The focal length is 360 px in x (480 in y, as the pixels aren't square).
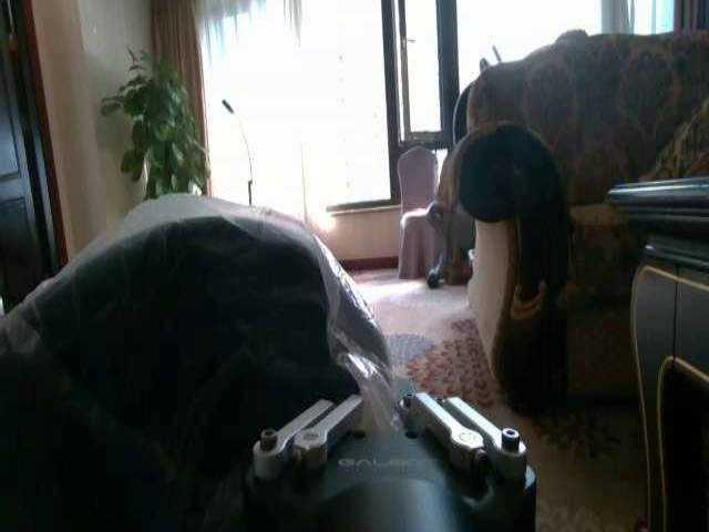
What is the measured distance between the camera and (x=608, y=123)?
1.40 m

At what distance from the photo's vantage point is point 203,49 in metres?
3.76

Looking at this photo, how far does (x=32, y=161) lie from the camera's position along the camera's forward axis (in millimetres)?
3026

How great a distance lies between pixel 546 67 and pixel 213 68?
3.41 meters

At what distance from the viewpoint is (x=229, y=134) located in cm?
382.1

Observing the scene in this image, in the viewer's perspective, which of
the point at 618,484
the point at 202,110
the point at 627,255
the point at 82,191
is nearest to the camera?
the point at 618,484

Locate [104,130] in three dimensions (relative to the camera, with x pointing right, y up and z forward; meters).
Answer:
(-2.196, 0.940, 3.123)

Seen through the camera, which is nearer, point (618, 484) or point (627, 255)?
point (618, 484)

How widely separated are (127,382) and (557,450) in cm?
99.9

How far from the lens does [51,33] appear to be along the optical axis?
3.00 metres

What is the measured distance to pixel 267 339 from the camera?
0.22m

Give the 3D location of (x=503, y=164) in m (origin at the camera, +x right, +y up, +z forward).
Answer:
(0.408, 0.229, 1.005)

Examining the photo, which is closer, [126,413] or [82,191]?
[126,413]

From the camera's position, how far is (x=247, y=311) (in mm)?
224

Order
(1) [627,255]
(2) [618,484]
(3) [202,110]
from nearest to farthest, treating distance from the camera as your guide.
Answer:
(2) [618,484] → (1) [627,255] → (3) [202,110]

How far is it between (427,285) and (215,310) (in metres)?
2.58

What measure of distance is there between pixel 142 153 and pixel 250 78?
122.9 cm

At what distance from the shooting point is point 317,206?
12.313 ft

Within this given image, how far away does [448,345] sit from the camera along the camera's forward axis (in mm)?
1622

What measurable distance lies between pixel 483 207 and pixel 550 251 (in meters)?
0.20

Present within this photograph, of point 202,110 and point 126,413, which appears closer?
point 126,413

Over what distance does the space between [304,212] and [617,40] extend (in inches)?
106.47

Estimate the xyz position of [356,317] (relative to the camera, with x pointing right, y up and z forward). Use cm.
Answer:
(-0.1, -2.0, 22.1)
